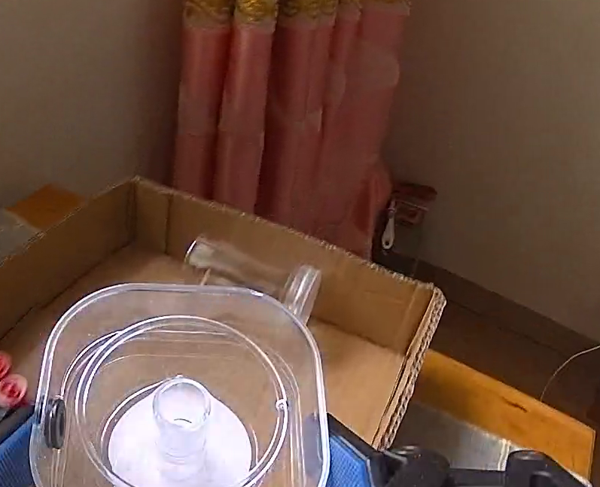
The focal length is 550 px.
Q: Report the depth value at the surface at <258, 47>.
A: 615 mm
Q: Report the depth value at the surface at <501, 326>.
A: 1379 mm
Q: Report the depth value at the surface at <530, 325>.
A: 1352 mm
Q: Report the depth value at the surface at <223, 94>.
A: 664 mm
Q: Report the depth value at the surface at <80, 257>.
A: 391 mm
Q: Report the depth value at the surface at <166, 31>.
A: 667 mm
